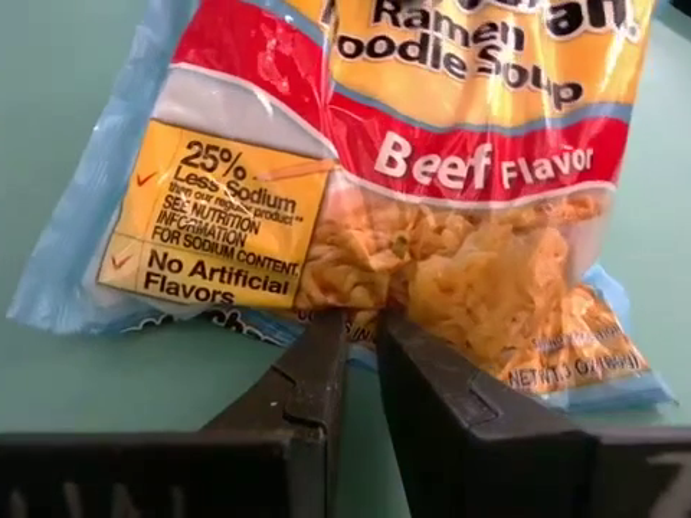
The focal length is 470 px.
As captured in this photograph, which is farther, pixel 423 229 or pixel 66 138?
pixel 66 138

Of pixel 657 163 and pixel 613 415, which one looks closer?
pixel 613 415

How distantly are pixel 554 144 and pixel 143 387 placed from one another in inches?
4.10

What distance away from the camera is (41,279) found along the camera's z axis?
0.097 metres

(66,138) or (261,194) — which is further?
(66,138)

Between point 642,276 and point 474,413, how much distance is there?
100 millimetres

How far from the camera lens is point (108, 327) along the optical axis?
0.097 m

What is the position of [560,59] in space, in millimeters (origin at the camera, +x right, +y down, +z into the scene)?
(50, -47, 110)

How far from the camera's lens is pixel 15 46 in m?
0.146

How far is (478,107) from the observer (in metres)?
0.105

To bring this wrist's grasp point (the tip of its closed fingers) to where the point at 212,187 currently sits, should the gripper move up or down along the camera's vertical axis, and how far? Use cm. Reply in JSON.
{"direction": "up", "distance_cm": 3.3}

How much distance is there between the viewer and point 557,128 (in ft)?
0.356

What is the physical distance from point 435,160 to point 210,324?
0.062 metres

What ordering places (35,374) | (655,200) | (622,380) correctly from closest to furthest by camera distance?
(35,374) → (622,380) → (655,200)

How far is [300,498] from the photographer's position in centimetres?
4.2

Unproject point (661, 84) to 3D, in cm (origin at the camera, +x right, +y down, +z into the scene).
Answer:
(13.3, -7.3, 19.9)

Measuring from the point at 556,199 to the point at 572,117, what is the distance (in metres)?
0.020

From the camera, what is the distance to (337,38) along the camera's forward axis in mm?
104

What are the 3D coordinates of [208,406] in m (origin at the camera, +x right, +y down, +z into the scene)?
(-0.028, 0.030, 0.093)

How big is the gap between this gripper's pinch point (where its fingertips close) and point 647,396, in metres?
0.067

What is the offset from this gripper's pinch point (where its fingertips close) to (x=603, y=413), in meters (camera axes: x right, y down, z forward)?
(0.056, 0.018, 0.004)

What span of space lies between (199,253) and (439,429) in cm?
5.7

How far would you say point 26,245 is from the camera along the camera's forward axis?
10.7cm

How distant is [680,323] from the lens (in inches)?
5.00

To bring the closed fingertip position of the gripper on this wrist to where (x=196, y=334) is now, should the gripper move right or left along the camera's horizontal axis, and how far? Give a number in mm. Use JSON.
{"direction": "left", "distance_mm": 39}

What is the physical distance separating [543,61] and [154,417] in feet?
0.379

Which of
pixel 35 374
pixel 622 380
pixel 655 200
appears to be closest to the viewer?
pixel 35 374
